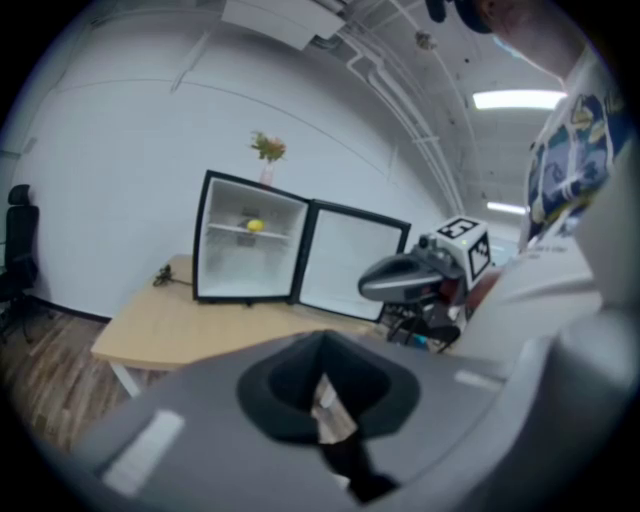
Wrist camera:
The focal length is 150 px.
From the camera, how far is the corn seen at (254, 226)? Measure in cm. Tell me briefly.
54 cm from the camera.
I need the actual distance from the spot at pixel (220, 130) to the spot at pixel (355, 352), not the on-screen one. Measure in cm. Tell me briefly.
151 cm or so.
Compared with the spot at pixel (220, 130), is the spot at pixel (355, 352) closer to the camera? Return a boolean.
true
